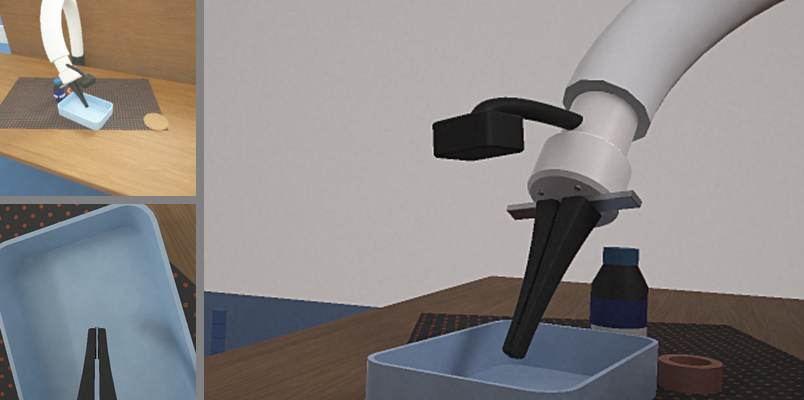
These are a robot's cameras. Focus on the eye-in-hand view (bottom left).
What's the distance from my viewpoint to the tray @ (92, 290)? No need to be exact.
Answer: ~16 cm
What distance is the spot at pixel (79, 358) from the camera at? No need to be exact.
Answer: ~16 cm
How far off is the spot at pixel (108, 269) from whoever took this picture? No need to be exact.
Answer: ~16 cm
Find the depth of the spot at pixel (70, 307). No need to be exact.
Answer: ~16 cm
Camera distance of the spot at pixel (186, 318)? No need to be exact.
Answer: ~15 cm
